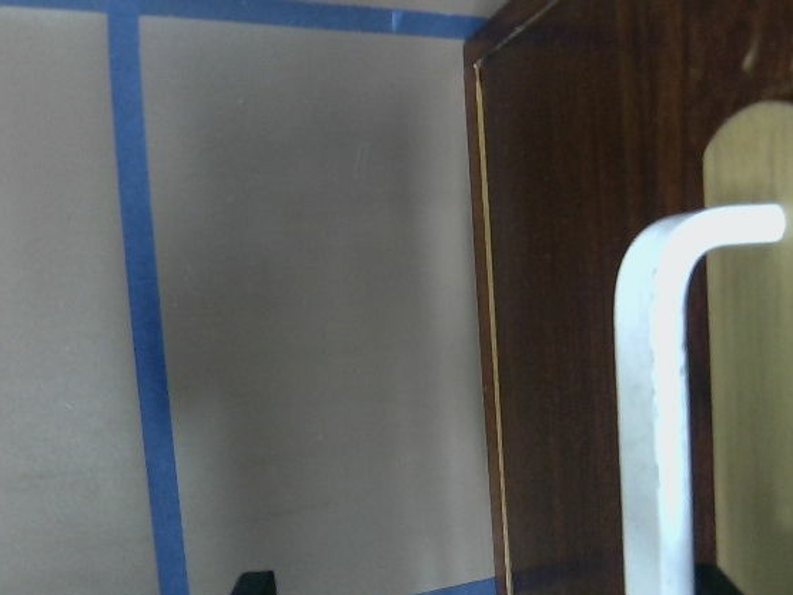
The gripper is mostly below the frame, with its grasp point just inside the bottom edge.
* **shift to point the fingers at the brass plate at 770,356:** 0.058m to the right and 0.058m up
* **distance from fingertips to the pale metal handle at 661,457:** 0.060m
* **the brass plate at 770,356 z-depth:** 0.133m
